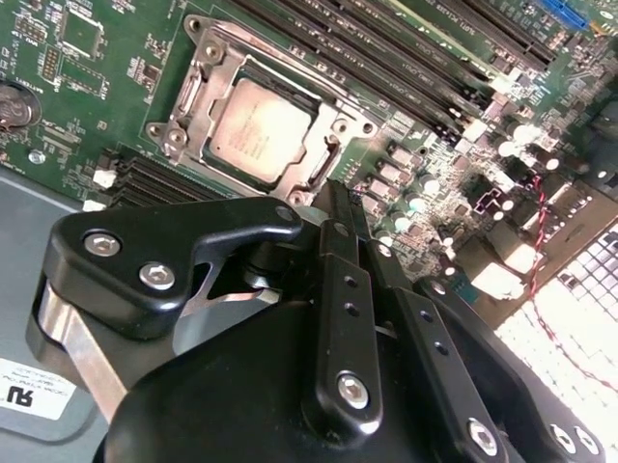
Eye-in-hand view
The picture puts pixel (228, 244) at a depth of 95 mm.
The picture puts pixel (576, 87) at a depth of 182 mm.
The picture puts pixel (506, 120) at a depth of 190 mm.
The picture puts pixel (214, 95) at a depth of 181 mm.
The picture puts pixel (459, 111) at a depth of 183 mm.
The picture puts pixel (267, 368) at a depth of 69 mm.
